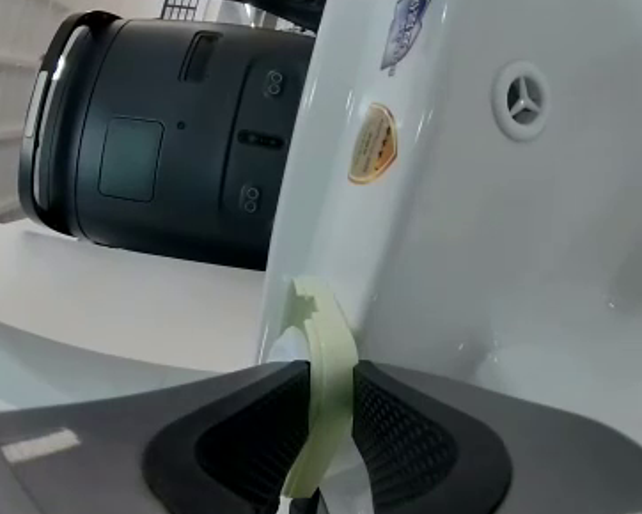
Input: The point at x=192, y=419 is how far from the camera?
Output: 62 mm
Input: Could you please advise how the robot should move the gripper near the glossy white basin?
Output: Slowly and gently, to avoid scratching it
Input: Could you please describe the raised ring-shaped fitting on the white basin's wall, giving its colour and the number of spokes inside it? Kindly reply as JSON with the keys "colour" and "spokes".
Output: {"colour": "white", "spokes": 3}
Input: Let me know the depth of the point at x=383, y=348.
Output: 104 mm
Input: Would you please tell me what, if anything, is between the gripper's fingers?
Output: A pale yellow-green strip
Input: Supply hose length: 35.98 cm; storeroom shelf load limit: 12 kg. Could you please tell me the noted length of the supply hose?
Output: 35.98 cm
